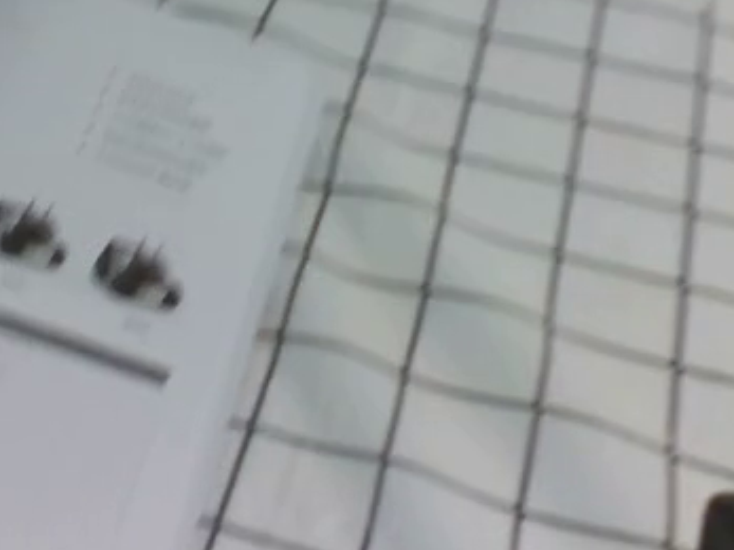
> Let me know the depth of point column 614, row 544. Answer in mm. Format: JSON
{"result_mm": 435}
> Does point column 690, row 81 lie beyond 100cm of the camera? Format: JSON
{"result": false}
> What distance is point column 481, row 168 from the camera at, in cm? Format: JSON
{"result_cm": 53.5}
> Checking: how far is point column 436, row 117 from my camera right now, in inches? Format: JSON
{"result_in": 21.7}
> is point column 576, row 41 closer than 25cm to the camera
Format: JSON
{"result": false}
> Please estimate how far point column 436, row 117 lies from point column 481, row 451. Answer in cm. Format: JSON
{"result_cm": 16.4}
